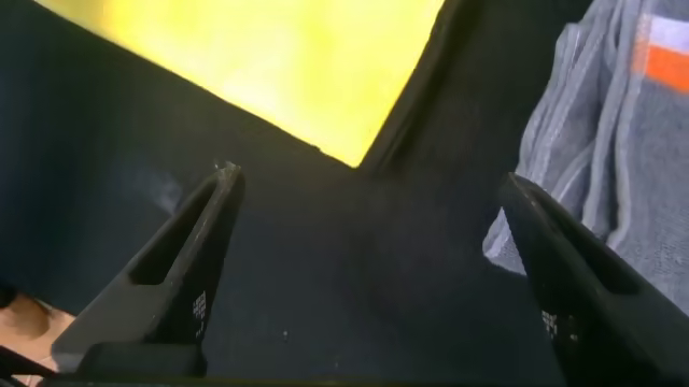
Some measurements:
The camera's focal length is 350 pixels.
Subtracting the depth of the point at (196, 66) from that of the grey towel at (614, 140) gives -8.4 cm.
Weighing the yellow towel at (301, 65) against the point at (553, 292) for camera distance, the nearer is the point at (553, 292).
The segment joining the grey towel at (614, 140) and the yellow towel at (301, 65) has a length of 17.4 cm.
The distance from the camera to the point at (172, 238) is 9.0 cm.
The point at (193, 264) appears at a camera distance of 8.4 cm.
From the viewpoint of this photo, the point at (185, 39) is 23.5 cm away.
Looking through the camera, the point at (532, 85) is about 20.7 cm away.
